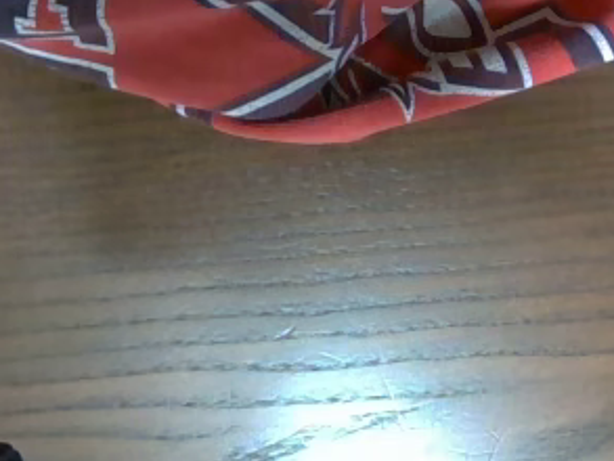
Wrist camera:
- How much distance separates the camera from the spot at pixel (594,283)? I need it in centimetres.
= 18.7
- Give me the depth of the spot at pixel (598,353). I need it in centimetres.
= 19.0
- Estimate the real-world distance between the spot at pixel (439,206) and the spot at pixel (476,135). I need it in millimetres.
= 22
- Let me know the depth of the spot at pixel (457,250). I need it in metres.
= 0.185
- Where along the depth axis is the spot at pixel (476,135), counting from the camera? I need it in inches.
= 7.1
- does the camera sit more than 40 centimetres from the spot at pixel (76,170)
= no
